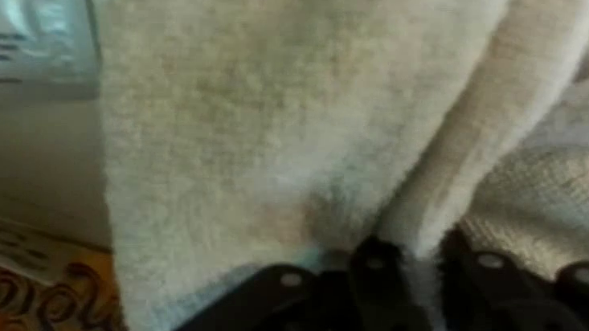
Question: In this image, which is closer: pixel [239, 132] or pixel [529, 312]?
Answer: pixel [529, 312]

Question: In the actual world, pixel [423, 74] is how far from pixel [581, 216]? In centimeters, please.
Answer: 5.4

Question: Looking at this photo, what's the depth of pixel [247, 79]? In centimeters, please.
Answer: 12.2

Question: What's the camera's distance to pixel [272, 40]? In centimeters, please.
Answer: 12.1

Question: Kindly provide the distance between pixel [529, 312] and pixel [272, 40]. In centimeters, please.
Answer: 7.1

